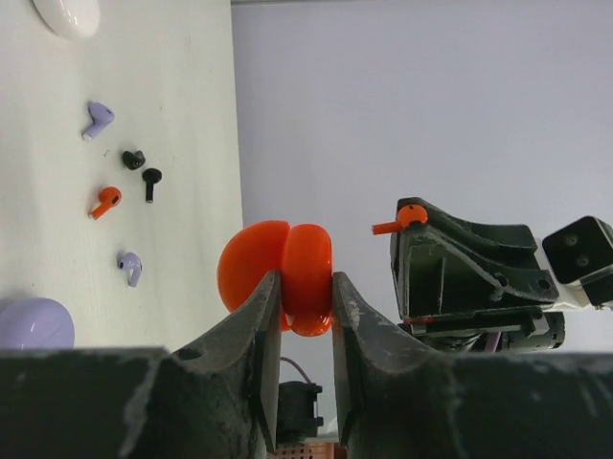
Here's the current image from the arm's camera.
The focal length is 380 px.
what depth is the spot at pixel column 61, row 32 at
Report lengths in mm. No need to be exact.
The distance between the lens and the spot at pixel column 61, row 32 is 228 mm.

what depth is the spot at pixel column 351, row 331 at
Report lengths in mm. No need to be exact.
The distance between the lens and the spot at pixel column 351, row 331 is 87 mm.

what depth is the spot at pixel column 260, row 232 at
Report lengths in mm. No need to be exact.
The distance between the lens and the spot at pixel column 260, row 232 is 165 mm.

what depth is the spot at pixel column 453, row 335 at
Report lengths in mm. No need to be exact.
The distance between the lens and the spot at pixel column 453, row 335 is 270 mm.

